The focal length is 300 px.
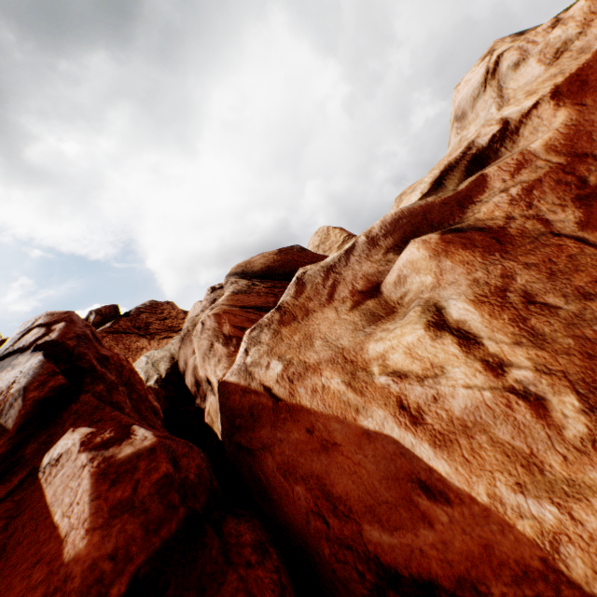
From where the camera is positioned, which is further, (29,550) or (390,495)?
(390,495)

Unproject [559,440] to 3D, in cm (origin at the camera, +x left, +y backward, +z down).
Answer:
(-310, -354, 169)

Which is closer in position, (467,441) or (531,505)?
(531,505)

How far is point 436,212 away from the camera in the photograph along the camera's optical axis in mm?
5996

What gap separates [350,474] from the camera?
4.45 meters

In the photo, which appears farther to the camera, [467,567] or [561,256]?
[561,256]

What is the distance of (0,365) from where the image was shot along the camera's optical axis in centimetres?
527

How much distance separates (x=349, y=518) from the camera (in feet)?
13.5

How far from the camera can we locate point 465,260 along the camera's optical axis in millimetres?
5125

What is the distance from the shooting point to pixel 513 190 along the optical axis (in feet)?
17.6

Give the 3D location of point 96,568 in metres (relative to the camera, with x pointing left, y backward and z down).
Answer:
(1.70, -2.51, 2.27)

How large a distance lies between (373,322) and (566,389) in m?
2.99

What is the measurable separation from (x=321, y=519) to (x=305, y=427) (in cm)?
130

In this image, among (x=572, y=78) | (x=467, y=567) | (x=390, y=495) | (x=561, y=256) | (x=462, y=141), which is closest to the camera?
(x=467, y=567)

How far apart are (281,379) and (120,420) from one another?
270 centimetres

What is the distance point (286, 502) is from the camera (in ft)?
15.5

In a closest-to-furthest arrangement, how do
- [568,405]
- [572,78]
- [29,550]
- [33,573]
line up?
[33,573] → [29,550] → [568,405] → [572,78]

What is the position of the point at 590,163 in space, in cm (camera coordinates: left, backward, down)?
(-484, -495, -224)

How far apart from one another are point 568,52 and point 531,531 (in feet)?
24.6

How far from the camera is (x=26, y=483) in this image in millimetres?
3488

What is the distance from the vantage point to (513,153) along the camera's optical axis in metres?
5.66

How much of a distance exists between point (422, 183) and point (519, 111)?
2085mm

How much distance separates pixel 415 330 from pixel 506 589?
10.4 ft
